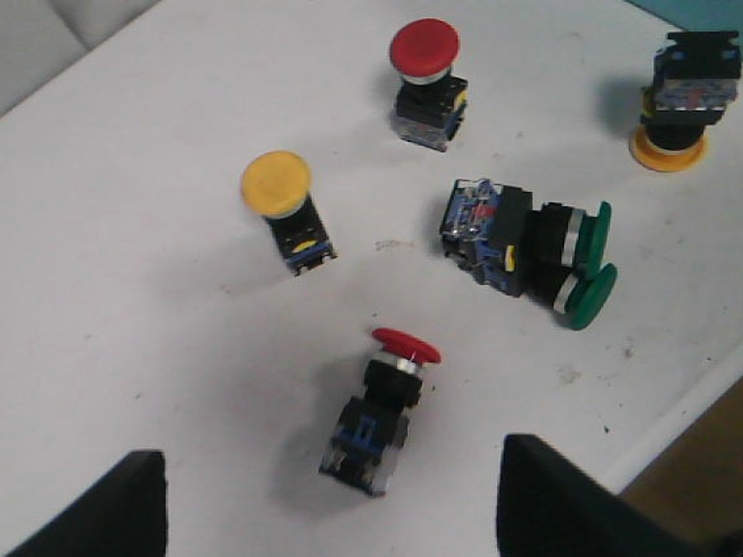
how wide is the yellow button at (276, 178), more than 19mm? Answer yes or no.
yes
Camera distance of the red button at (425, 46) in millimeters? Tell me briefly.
About 335mm.
